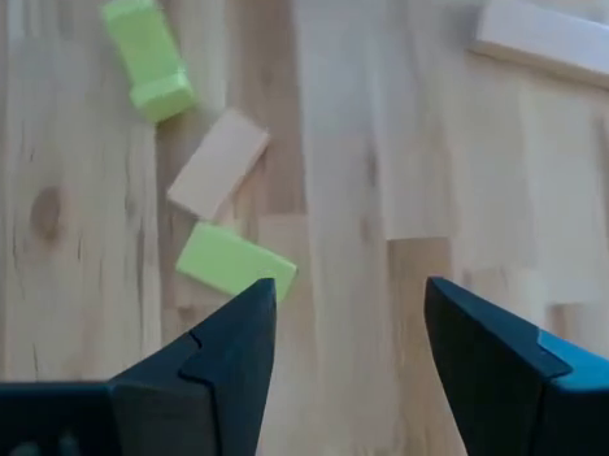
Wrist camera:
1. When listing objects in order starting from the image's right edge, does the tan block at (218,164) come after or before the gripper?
after
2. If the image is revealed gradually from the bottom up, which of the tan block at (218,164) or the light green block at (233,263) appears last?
the tan block
